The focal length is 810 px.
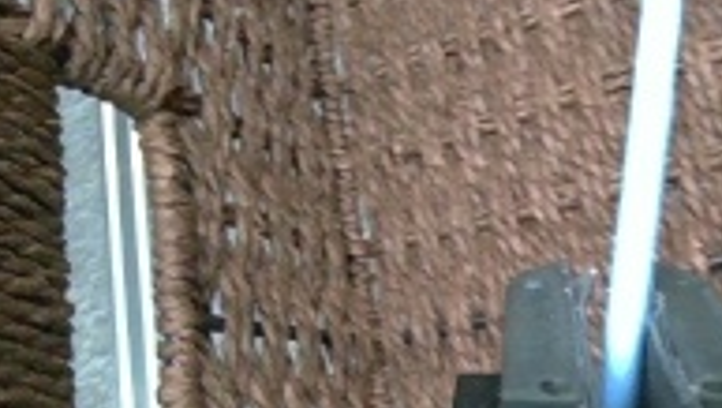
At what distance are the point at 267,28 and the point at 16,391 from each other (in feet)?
0.38

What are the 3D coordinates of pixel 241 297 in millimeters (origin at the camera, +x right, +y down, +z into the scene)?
(-23, 19, 171)

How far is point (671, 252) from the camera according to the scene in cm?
18.1

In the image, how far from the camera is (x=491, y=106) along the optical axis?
211mm

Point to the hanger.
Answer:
(641,211)

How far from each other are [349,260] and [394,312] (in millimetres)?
18

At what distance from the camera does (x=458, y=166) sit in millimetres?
211

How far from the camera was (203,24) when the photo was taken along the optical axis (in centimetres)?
18.8

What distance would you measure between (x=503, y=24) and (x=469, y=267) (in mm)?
65

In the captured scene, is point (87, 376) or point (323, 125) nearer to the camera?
point (323, 125)

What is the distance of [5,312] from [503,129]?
0.410ft

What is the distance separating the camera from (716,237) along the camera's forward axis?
17.7 cm

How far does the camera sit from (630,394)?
84mm

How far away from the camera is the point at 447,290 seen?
0.667 ft

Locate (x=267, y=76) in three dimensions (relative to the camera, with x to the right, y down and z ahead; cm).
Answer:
(-2.1, -3.0, 20.5)

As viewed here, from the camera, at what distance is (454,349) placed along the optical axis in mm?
198

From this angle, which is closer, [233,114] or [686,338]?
[686,338]

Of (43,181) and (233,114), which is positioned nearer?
(43,181)
